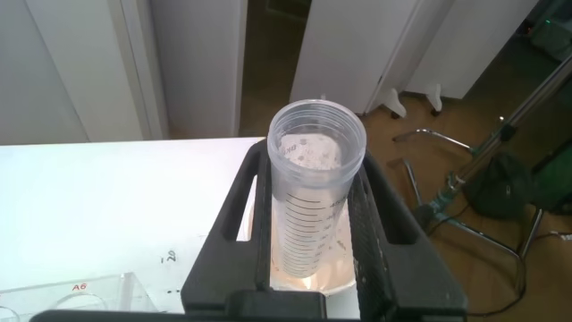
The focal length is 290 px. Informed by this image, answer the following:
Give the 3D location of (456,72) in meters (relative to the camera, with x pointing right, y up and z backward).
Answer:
(0.954, 0.505, -1.593)

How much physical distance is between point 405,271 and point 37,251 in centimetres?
26.2

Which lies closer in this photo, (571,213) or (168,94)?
(168,94)

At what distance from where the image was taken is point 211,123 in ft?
3.56

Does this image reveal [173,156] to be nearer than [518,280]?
Yes

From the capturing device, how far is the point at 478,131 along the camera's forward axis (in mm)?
1621

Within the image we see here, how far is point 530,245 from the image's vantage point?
1.15 m

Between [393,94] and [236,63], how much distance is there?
961 mm

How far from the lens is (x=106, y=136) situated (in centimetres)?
102.2

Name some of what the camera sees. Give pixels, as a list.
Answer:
- wide clear tube [312, 197]

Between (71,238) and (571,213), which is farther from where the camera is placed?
(571,213)

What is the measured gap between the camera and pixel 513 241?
1143 millimetres

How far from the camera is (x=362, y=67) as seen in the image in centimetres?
128.9

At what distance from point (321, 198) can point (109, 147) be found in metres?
0.26

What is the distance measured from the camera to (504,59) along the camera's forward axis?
2.32 m

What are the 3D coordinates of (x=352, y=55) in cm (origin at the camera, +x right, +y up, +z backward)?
(29.7, 47.3, -125.3)

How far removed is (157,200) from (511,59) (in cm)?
304.2

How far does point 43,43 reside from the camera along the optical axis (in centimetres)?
84.4
